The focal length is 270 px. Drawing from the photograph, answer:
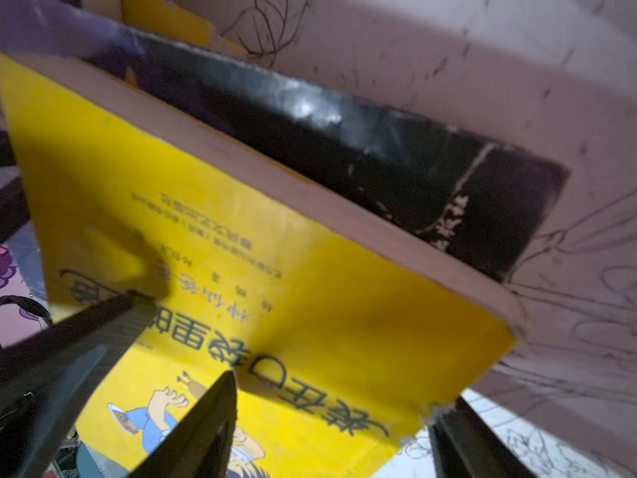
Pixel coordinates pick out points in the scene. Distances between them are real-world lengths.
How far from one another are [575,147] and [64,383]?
150 millimetres

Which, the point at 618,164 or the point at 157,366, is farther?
the point at 157,366

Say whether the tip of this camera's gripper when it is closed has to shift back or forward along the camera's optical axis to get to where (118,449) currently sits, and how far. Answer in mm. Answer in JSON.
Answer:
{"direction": "forward", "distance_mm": 68}

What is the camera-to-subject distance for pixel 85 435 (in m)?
0.172

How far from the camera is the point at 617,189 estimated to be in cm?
6.2

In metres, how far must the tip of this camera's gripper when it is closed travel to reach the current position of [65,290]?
0.106

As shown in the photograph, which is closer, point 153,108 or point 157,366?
point 153,108

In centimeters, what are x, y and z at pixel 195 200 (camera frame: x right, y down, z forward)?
(-3.1, -0.9, 6.9)

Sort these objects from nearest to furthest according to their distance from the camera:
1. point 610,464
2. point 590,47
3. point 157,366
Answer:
1. point 590,47
2. point 610,464
3. point 157,366

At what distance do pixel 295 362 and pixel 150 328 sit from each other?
0.187 ft

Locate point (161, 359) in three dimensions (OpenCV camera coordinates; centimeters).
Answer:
(-6.0, 4.3, 10.7)

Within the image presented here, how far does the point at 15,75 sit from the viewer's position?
7.1 centimetres

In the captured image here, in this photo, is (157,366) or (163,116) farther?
(157,366)

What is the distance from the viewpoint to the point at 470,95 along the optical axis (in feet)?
0.238

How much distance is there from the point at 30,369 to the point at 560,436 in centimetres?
14.6

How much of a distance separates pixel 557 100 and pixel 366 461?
4.47 inches

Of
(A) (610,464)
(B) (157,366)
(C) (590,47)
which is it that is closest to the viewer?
(C) (590,47)

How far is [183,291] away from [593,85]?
119 millimetres

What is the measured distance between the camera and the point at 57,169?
0.265 ft

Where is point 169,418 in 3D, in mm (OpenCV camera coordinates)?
(-67, 76, 126)

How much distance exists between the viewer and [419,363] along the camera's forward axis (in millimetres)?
67

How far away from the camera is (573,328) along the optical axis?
0.074m

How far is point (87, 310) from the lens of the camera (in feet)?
0.242

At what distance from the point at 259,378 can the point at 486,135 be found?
0.323 feet

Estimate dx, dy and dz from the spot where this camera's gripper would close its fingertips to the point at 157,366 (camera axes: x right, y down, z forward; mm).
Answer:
(-66, -1, 15)

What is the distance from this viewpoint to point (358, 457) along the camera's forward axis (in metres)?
0.092

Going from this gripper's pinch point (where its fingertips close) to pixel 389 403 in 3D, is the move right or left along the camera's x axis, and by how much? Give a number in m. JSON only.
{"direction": "right", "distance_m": 0.018}
